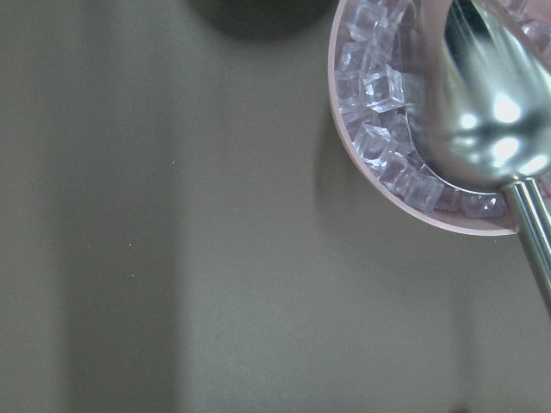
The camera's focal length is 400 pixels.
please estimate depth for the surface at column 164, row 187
Approximately 32.2 cm.
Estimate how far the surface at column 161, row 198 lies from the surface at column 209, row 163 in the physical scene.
Approximately 4.8 cm.
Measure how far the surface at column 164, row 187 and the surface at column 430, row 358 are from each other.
Approximately 26.7 cm.
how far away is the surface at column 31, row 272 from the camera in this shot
Approximately 31.7 cm.
